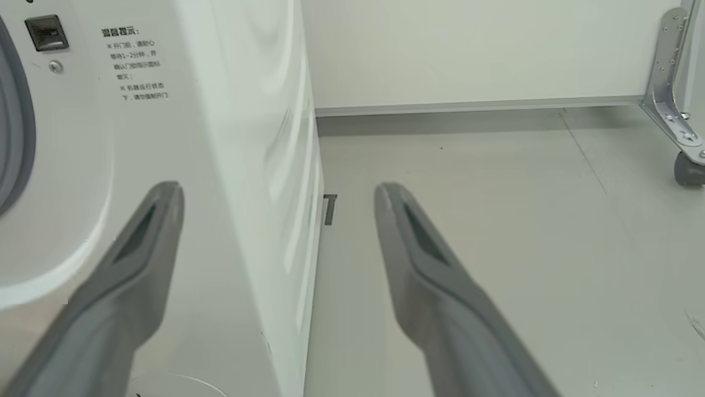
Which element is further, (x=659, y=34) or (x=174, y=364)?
(x=659, y=34)

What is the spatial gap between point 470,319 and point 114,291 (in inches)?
2.29

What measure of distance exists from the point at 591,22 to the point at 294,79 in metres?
0.540

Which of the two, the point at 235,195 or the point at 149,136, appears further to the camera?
the point at 235,195

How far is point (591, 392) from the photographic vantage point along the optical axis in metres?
0.593

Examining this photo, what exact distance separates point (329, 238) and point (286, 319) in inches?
12.54

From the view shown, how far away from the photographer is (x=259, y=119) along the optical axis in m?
0.410

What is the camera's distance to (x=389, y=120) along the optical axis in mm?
1092

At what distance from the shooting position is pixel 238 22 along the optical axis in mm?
353

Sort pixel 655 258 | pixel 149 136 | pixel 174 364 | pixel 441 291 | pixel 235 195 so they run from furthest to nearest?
pixel 655 258 > pixel 174 364 > pixel 235 195 > pixel 149 136 > pixel 441 291

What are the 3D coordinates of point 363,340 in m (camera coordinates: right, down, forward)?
(0.008, 0.183, 0.650)

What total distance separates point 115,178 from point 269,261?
167mm

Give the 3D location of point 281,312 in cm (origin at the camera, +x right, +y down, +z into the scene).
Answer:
(-7.1, 10.9, 46.6)

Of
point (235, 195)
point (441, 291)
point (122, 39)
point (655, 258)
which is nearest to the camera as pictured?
point (441, 291)

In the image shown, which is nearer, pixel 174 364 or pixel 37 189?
pixel 37 189

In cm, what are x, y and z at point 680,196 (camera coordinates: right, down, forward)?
(49.4, -0.5, 85.2)

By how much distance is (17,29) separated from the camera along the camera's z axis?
26.2 centimetres

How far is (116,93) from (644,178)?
2.854 feet

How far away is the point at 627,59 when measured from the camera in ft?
2.986

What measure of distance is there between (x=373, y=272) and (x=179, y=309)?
397mm

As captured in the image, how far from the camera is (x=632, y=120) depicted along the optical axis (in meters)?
1.028

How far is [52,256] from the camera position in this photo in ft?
1.215

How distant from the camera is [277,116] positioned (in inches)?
19.00
